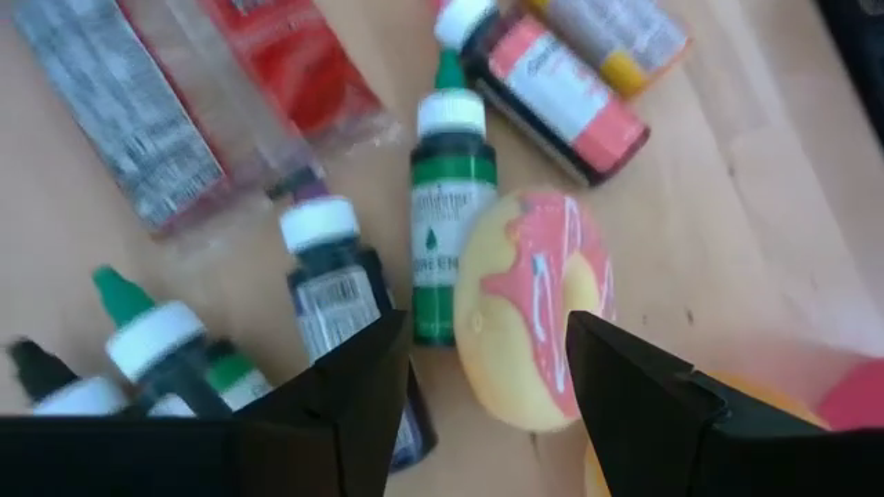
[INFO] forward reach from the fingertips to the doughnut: 1.1 inches
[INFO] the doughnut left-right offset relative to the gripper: 0.7 inches to the right
